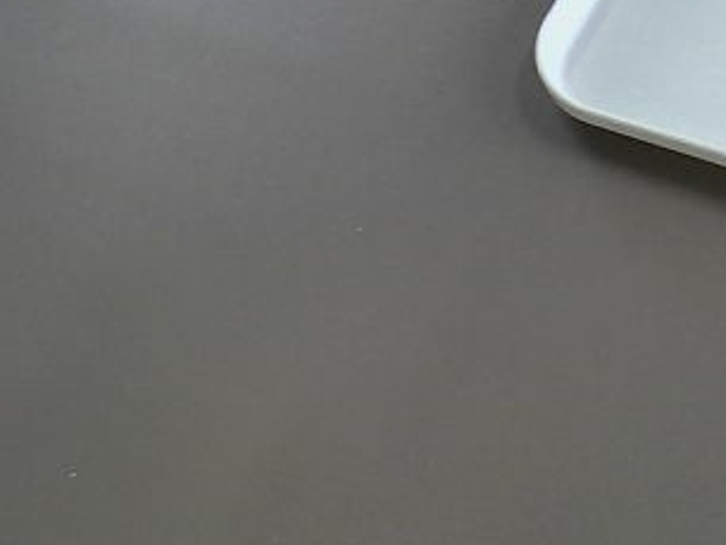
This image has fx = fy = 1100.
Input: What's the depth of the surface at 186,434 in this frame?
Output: 39.3 cm
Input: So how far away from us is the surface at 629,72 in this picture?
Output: 41.9 cm
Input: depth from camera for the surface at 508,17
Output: 45.1 cm
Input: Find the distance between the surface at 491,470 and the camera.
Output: 35.7 cm
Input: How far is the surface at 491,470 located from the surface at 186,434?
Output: 11.2 cm
